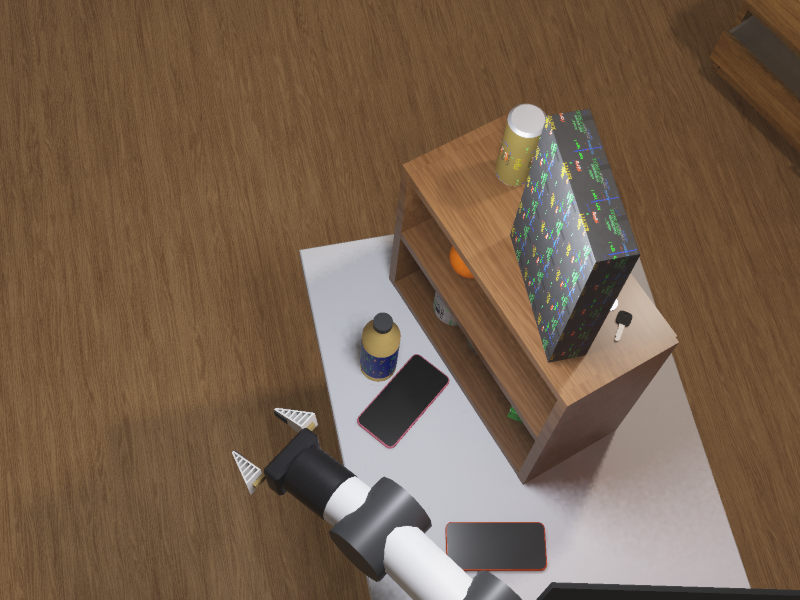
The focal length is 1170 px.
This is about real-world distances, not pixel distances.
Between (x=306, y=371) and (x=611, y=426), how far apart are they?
3.324ft

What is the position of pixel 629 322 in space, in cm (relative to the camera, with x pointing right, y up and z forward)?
(30.7, -3.0, 156.8)

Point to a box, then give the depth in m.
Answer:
(572, 236), 1.335 m

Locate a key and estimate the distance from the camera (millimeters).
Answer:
[622, 322], 1567 millimeters

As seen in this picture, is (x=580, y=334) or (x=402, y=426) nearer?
(x=580, y=334)

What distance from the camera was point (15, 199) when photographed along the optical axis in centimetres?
283.5

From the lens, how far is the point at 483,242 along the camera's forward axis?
160.8cm

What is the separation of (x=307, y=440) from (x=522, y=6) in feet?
6.244

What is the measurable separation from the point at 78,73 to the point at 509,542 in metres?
1.821

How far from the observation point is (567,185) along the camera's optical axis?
131.9 cm

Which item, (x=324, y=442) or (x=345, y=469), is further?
(x=324, y=442)

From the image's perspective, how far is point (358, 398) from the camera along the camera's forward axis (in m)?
1.895

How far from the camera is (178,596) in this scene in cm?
246.7

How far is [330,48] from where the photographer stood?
3076 mm

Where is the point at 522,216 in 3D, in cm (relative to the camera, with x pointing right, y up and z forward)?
(16.0, 10.9, 153.3)

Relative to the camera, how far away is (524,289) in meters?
1.582

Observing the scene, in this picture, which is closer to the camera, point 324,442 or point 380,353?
point 380,353

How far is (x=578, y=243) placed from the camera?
131.8 centimetres

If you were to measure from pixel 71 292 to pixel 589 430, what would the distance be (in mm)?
1455
